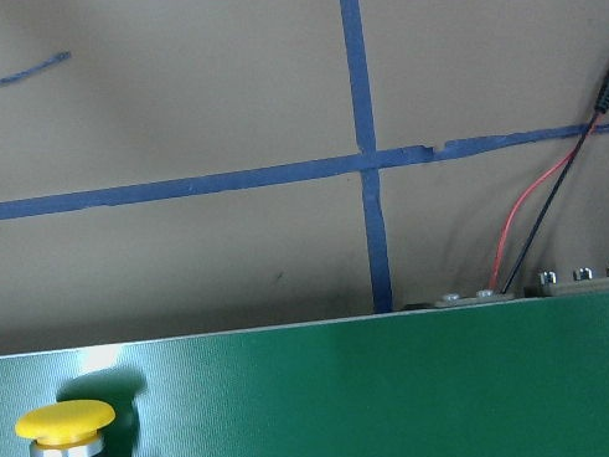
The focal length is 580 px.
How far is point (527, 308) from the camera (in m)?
0.241
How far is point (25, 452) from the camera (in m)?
0.263
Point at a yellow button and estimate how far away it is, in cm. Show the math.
Position in the image: (62, 424)
Opposite edges: (15, 431), (114, 416)
Size in pixels = sqrt((114 - 15)^2 + (431 - 416)^2) = 100 px
Actual size: about 4.2 cm
Distance from the camera = focal length * actual size / size in pixels = 580 * 4.2 / 100 = 24.4 cm
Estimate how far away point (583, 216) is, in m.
0.306
